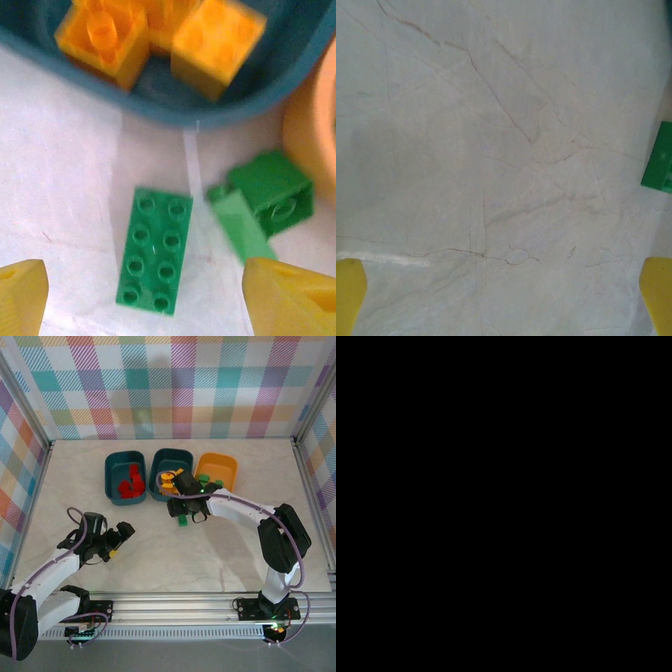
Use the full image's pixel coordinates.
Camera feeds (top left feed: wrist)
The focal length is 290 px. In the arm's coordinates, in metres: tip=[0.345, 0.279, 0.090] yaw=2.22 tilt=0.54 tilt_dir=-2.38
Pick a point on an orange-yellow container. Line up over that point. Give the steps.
Orange-yellow container: pixel (320, 138)
Going straight down, the gripper lands at: (151, 241)
Error right in the image ≈ 0.062 m
Error up in the image ≈ 0.044 m
Image right, in the arm's axes = (cos(yaw), sin(yaw)) = (cos(2.22), sin(2.22)) = (-0.605, 0.797)
Image up, in the arm's axes = (-sin(yaw), cos(yaw)) = (-0.797, -0.605)
Move = error right · image right + error up · image up = 0.062 · (-0.605, 0.797) + 0.044 · (-0.797, -0.605) = (-0.073, 0.023) m
Goal = tip + move = (0.345, 0.279) + (-0.073, 0.023) = (0.272, 0.302) m
Length of the move = √((-0.073)² + 0.023²) = 0.077 m
Lined up already (within 0.02 m)? 0.077 ≥ 0.02, so no
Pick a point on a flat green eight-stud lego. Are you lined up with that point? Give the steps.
Flat green eight-stud lego: pixel (154, 251)
Going straight down, the gripper lands at: (151, 241)
Error right in the image ≈ 0.001 m
Error up in the image ≈ -0.005 m
Image right, in the arm's axes = (cos(yaw), sin(yaw)) = (cos(2.22), sin(2.22)) = (-0.605, 0.797)
Image up, in the arm's axes = (-sin(yaw), cos(yaw)) = (-0.797, -0.605)
Move = error right · image right + error up · image up = 0.001 · (-0.605, 0.797) + (-0.005) · (-0.797, -0.605) = (0.003, 0.004) m
Goal = tip + move = (0.345, 0.279) + (0.003, 0.004) = (0.348, 0.283) m
Length of the move = √(0.003² + 0.004²) = 0.005 m
Lined up (within 0.02 m)? 0.005 < 0.02, so yes
